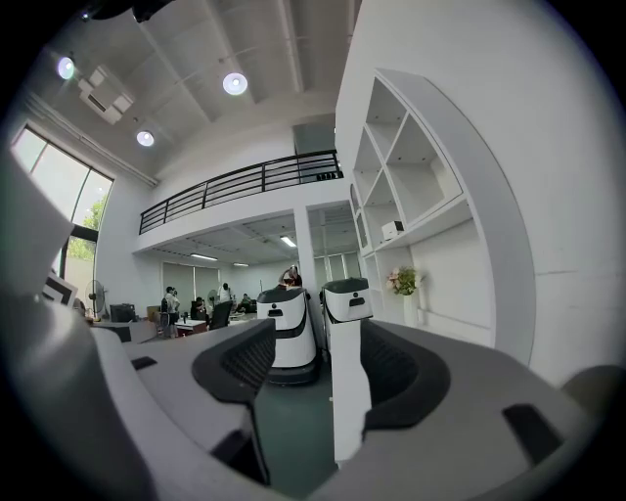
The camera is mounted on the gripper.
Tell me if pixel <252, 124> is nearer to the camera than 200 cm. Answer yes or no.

No.

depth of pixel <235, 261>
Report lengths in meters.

Around 5.800 m.

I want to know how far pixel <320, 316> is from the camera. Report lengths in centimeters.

About 208.2 cm from the camera.

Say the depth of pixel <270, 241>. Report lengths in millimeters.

Roughly 4158 mm from the viewpoint.

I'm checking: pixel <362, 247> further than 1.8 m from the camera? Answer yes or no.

No.

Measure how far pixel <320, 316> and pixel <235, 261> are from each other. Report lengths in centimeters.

About 513.4 cm apart.

